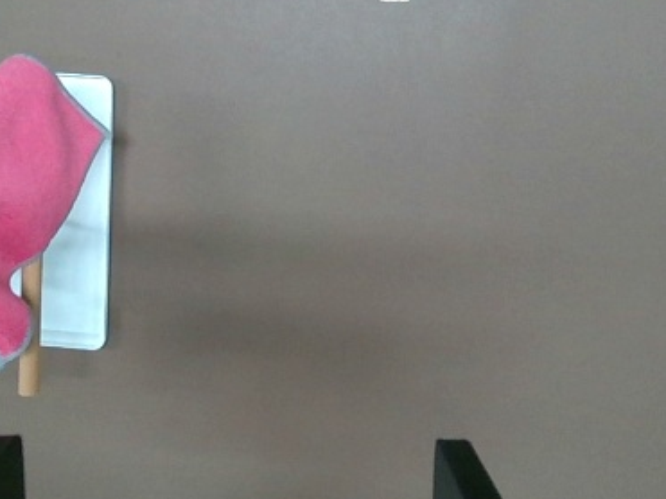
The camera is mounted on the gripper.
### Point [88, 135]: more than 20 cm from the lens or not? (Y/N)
Y.

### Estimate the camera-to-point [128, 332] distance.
About 61.2 cm.

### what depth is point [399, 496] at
About 65.7 cm.

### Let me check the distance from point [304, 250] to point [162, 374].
About 17.0 cm.

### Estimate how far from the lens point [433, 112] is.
About 57.5 cm.

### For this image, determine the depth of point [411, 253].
About 60.3 cm.

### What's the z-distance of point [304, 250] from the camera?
About 59.9 cm.

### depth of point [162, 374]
About 62.1 cm.

